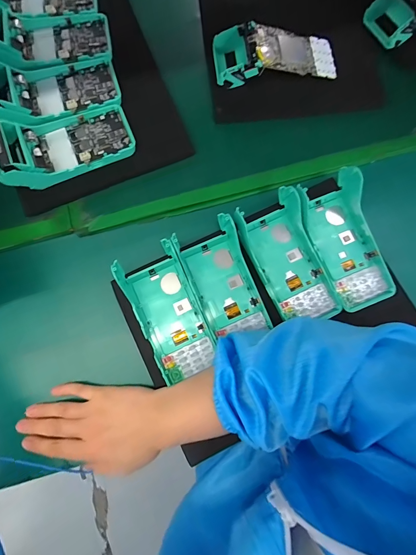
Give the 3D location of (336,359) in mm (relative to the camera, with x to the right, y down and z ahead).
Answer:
(110, 69, 272)

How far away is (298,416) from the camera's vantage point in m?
0.292

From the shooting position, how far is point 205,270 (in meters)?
0.408

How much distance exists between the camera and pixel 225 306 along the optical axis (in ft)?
1.318

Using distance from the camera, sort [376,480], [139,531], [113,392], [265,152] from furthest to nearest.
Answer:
1. [139,531]
2. [265,152]
3. [113,392]
4. [376,480]

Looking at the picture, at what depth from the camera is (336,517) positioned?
247 mm

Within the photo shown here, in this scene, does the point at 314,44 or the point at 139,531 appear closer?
the point at 314,44

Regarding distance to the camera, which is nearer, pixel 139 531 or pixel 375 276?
pixel 375 276

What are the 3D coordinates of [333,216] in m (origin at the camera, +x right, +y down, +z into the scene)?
(0.175, -0.088, 0.431)

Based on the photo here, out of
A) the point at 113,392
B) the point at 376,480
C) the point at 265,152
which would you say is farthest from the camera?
the point at 265,152

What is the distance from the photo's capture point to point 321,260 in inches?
15.89

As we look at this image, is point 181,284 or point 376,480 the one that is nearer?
point 376,480

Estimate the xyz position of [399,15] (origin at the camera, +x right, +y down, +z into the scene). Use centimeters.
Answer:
(27.1, -37.1, 41.6)

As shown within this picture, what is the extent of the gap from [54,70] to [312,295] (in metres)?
0.475

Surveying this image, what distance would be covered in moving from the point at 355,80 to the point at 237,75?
202 mm

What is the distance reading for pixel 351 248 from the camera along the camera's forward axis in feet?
1.370

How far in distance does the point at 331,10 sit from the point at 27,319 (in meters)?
0.704

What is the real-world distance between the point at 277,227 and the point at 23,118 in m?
0.363

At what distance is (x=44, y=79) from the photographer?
0.401 metres

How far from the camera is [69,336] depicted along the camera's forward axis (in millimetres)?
512

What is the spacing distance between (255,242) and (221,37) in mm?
295

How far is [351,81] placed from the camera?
0.466 metres

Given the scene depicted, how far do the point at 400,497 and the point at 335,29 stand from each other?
0.611 m
